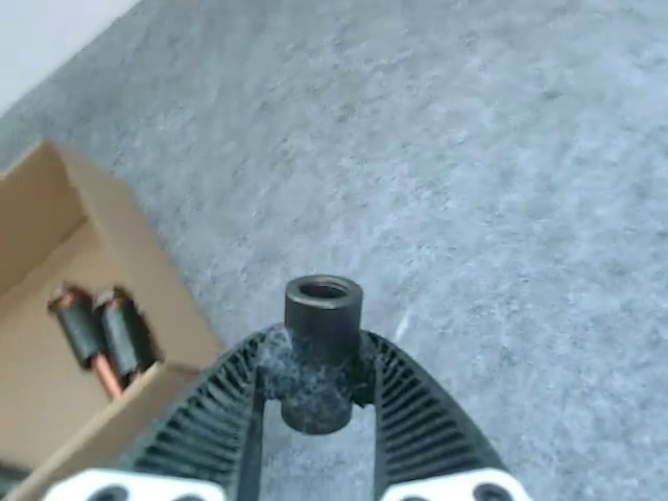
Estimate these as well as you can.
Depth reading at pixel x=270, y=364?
~10.6 cm
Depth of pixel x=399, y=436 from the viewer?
~8.8 cm
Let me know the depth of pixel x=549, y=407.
~16.6 cm
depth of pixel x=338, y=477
~18.1 cm
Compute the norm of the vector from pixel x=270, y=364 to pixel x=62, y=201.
~21.6 cm
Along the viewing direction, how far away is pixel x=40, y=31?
~33.1 cm
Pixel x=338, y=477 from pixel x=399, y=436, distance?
~10.7 cm
